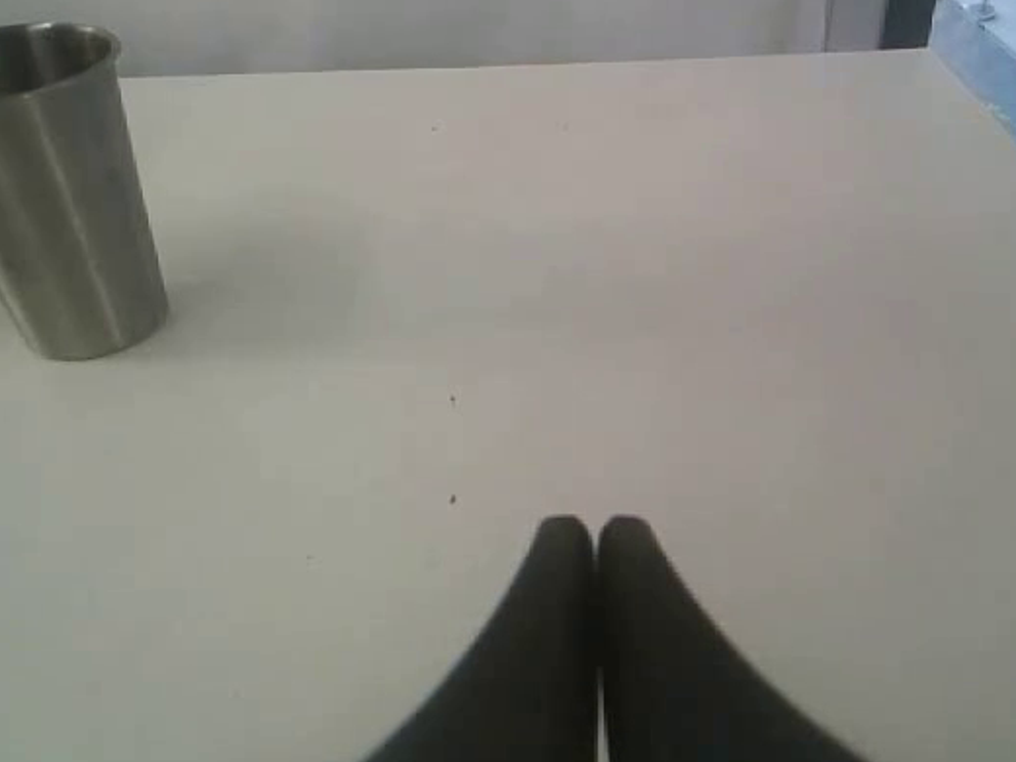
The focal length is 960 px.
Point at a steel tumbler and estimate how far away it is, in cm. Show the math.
Position in the image: (55, 188)
Edges: (13, 25), (77, 359)
Apparent size = √((77 − 13)² + (359 − 25)²) = 340 px
Real size ≈ 14.6 cm
Depth = focal length × real size / apparent size = 960 × 14.6 / 340 = 41.2 cm
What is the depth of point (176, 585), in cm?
32.7
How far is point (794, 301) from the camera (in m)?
0.467
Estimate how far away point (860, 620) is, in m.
0.312
